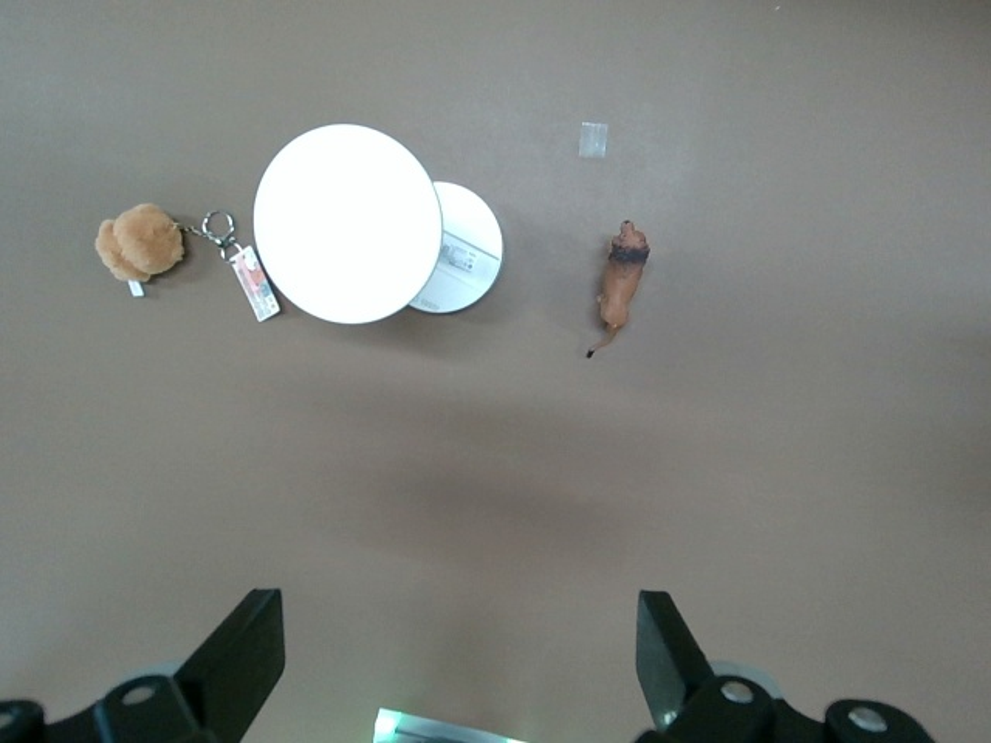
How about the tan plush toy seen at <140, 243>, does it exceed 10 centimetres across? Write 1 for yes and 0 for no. 0
